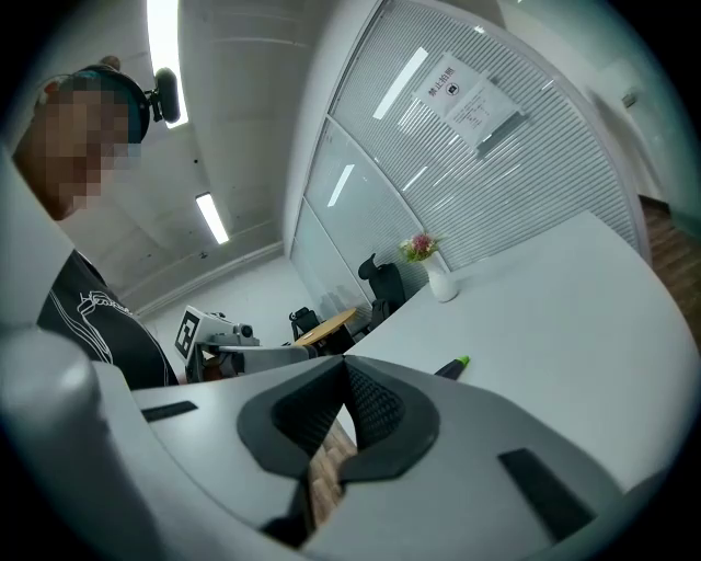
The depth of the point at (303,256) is 3276 mm.
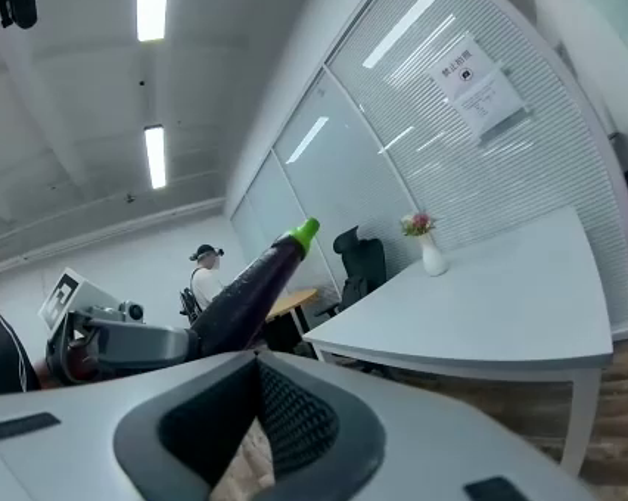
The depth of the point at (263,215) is 3225 mm.
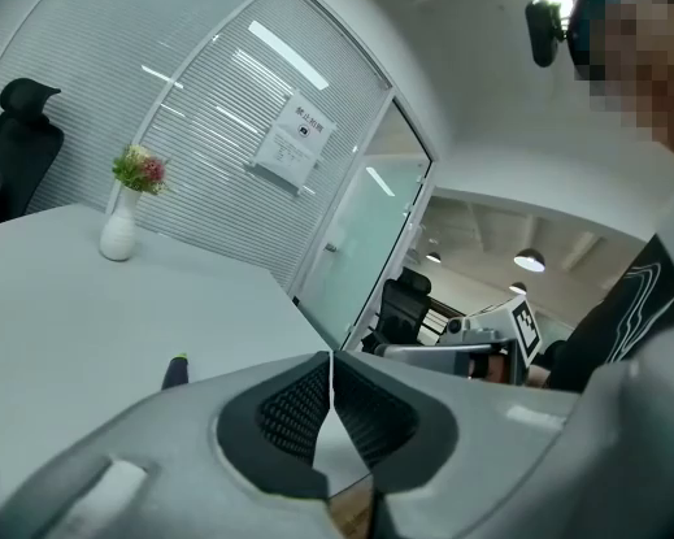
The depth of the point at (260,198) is 995 mm.
